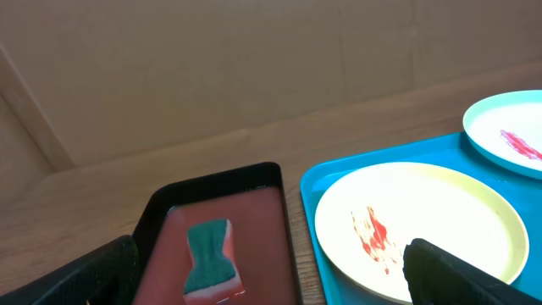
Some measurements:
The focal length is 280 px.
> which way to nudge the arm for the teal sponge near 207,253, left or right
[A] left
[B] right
[A]
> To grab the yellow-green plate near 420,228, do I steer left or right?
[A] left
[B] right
[B]
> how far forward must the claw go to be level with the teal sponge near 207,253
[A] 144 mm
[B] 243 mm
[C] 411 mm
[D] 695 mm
[A]
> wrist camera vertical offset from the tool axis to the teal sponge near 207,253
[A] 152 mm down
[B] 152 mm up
[A]
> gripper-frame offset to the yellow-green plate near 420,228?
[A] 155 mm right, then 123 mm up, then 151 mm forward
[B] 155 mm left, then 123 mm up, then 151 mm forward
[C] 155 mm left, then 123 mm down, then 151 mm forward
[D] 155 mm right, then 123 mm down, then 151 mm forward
[D]
